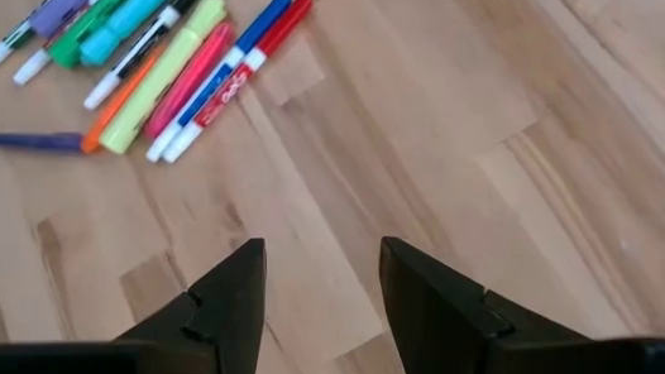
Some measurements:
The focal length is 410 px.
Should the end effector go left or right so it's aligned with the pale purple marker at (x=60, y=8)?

Left.

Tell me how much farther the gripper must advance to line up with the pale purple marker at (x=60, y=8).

About 23.5 cm along the axis.

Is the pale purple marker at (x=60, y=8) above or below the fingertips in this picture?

The pale purple marker at (x=60, y=8) appears above the fingertips in the picture.

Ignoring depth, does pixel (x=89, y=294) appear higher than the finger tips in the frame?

No.

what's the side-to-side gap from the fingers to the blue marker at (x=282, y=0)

Should be 1.3 cm to the left.

